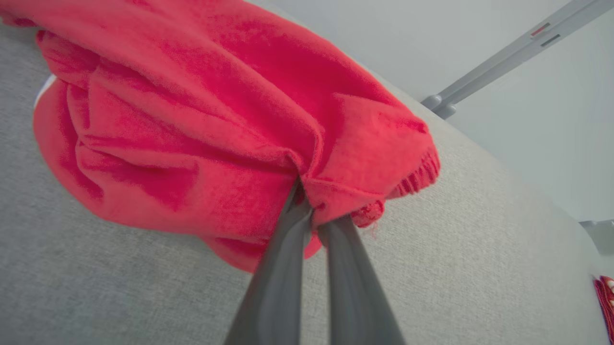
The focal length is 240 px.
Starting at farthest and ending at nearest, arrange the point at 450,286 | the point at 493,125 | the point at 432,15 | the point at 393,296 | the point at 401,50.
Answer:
the point at 493,125
the point at 401,50
the point at 432,15
the point at 450,286
the point at 393,296

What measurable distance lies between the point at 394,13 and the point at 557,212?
53.2cm

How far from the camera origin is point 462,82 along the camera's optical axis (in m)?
0.600

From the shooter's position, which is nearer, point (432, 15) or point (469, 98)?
point (432, 15)

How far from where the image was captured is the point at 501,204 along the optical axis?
0.325 metres

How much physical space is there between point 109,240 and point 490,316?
335 millimetres

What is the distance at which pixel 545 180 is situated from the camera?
80.0 cm

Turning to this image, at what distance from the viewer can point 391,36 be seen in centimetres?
55.0

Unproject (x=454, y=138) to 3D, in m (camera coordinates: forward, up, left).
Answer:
(0.344, 0.037, -0.221)

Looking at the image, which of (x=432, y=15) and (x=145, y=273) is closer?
(x=145, y=273)

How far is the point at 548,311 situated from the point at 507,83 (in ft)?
1.746

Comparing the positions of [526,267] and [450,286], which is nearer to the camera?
[450,286]

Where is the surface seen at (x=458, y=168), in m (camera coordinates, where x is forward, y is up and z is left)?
(0.304, -0.007, -0.200)

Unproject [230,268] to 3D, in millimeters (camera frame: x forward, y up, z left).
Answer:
(144, -65, 47)

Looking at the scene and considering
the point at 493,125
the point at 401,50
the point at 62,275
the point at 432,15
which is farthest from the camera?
the point at 493,125

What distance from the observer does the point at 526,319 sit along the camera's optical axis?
0.256m

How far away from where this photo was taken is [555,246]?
1.213 feet

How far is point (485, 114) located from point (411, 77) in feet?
0.846

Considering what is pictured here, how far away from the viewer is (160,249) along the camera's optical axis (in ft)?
0.434

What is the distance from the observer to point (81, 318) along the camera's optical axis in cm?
10.8

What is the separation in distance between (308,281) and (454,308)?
156 mm

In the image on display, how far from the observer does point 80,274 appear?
0.114 metres

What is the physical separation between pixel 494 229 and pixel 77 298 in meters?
0.397
